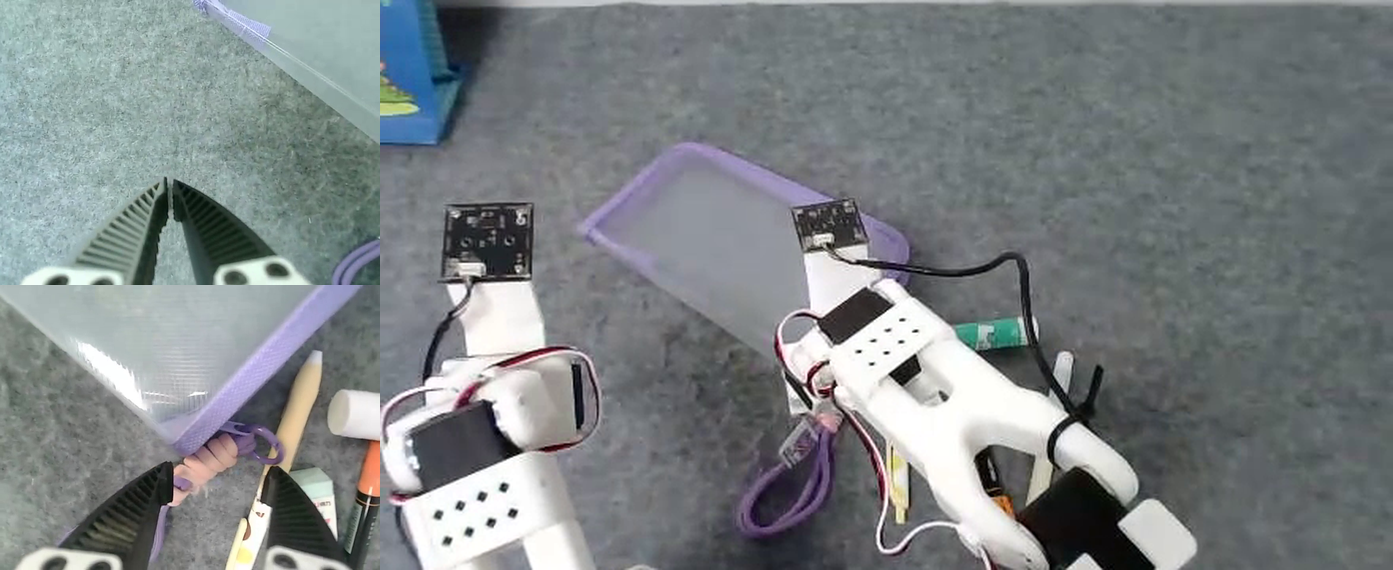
Need depth of the cream pencil at pixel x=297, y=412 from the camera.
12.4 cm

So how far away from us is the orange marker at pixel x=368, y=481 in this picture?
13.0 cm

How far is the point at x=178, y=318 from where the picture was taken?
12.8 cm

depth of the point at x=137, y=408
14.2 cm

Pick the nearer of the point at x=139, y=329 and the point at x=146, y=508.
the point at x=146, y=508

